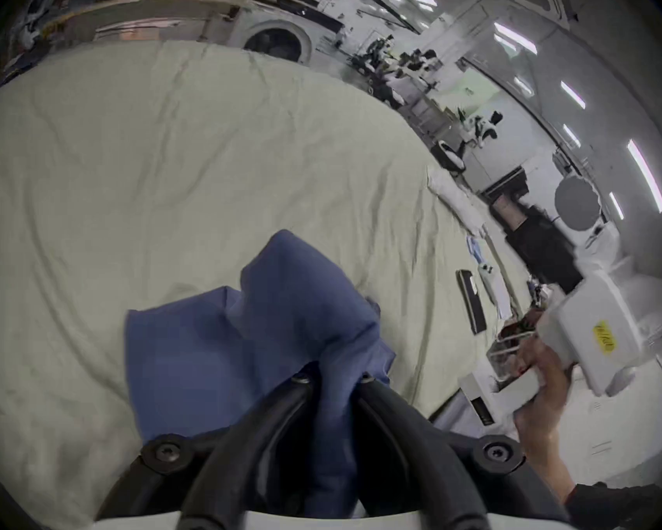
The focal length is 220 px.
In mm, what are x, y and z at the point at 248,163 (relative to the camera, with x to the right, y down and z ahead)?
(-116, -142, 277)

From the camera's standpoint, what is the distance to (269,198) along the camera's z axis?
274 mm

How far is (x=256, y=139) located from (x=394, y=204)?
0.299 meters

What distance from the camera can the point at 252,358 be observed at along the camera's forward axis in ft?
0.568

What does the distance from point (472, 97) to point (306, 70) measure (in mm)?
4960

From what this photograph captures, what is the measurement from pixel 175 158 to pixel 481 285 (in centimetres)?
74.7

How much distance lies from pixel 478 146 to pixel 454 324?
4.006 metres

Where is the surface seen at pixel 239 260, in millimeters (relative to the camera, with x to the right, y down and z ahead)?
(-96, -5, 221)

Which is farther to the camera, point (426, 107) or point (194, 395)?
point (426, 107)

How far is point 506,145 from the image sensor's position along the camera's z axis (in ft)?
9.968

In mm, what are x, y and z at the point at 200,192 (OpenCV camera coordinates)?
(-151, -84, 222)

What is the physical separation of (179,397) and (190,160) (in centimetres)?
26.6

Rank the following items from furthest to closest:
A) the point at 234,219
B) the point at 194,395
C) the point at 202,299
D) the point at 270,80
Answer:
the point at 270,80 > the point at 234,219 > the point at 202,299 > the point at 194,395

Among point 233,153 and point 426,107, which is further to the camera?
point 426,107

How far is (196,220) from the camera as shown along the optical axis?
20.8 cm

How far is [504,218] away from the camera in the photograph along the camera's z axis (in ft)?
0.612

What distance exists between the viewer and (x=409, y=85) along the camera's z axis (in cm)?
323.5

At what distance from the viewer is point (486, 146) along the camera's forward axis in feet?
10.719

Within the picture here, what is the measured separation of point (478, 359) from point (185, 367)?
527 millimetres

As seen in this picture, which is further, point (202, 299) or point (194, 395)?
point (202, 299)

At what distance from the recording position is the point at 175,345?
5.85 inches

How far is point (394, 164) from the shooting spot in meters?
0.547

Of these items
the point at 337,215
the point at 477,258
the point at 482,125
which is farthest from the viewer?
the point at 482,125
